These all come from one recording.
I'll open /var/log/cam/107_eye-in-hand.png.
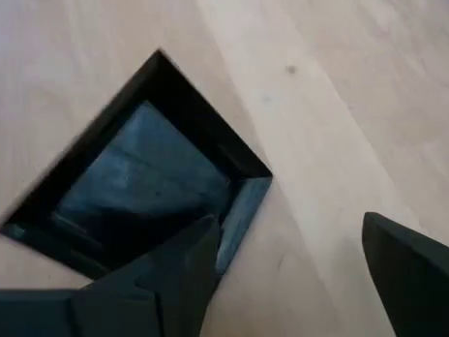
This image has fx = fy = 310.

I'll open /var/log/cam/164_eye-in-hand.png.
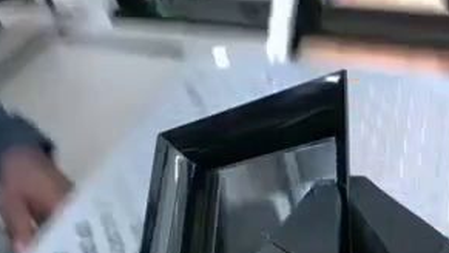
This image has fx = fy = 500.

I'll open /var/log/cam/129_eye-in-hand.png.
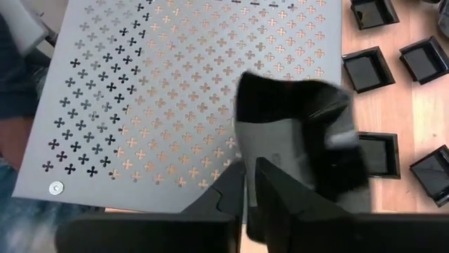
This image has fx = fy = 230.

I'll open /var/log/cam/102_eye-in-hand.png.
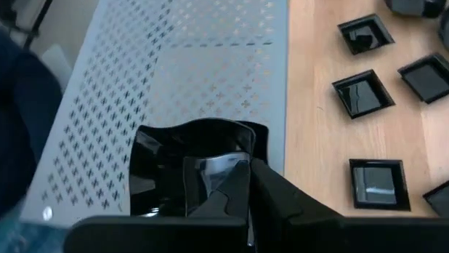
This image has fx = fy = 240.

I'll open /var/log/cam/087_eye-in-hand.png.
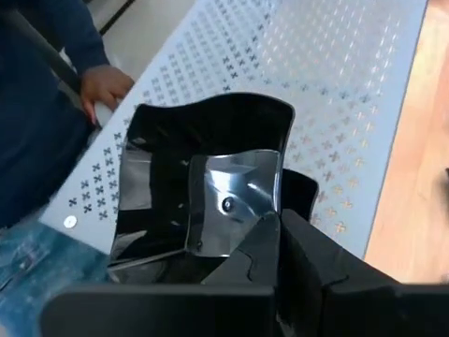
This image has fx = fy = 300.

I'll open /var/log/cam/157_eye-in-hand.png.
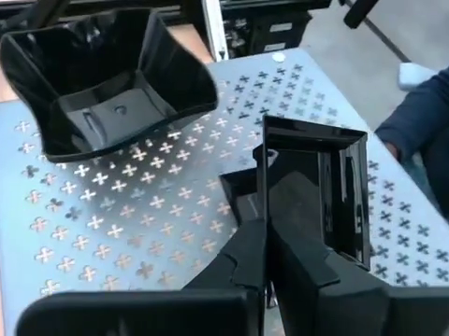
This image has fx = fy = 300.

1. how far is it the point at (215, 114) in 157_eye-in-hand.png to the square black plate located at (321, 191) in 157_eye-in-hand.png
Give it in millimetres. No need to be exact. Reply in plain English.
About 100 millimeters apart.
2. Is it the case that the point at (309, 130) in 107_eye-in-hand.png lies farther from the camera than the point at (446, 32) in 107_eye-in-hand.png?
No
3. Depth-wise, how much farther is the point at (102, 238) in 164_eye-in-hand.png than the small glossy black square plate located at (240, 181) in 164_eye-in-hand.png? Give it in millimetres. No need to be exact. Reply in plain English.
Close to 94 millimeters.
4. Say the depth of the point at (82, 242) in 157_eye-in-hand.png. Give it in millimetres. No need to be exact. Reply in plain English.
Maybe 142 millimeters.
